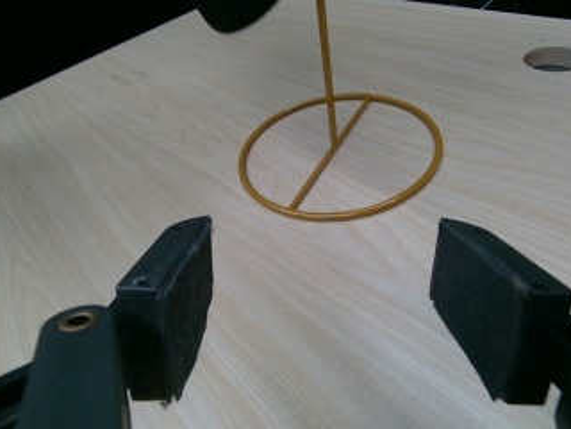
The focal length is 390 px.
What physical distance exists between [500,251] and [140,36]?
2.218 ft

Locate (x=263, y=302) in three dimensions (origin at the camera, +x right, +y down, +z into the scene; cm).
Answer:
(-1.3, 5.2, 22.7)

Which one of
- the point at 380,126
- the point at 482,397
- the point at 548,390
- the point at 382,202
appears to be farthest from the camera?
the point at 380,126

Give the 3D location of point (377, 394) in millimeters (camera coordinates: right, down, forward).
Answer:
(43, 83, 180)

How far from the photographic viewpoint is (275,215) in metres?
0.275

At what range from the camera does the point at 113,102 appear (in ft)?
1.516

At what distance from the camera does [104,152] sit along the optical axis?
384 millimetres

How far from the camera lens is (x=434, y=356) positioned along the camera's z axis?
187 millimetres

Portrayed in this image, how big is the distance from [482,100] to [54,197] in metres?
0.380

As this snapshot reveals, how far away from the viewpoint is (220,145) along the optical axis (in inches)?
13.80

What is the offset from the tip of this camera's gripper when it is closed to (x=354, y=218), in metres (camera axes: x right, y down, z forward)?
(0.037, -0.003, 0.145)

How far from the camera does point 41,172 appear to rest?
1.248ft

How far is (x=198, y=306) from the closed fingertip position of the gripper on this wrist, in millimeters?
40

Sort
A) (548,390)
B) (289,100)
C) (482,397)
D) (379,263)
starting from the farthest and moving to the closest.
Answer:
(289,100) → (379,263) → (482,397) → (548,390)

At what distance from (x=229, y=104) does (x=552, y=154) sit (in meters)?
0.285

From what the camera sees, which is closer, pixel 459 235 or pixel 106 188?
pixel 459 235

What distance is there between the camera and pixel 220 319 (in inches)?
8.84

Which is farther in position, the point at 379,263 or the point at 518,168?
the point at 518,168

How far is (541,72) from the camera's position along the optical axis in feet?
1.094

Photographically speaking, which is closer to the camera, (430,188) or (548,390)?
(548,390)

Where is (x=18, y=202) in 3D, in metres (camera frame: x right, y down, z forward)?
(-0.243, -0.011, 0.351)

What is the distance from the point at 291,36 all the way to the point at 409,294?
15.31 inches

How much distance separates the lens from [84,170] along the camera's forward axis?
1.206ft

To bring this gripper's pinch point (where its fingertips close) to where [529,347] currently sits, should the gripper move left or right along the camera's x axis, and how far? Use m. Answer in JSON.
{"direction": "right", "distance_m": 0.035}

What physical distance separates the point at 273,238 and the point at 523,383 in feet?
0.643

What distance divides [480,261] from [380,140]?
0.794ft

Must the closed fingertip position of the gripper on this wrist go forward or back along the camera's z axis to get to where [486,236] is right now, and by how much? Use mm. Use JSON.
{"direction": "back", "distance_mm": 23}
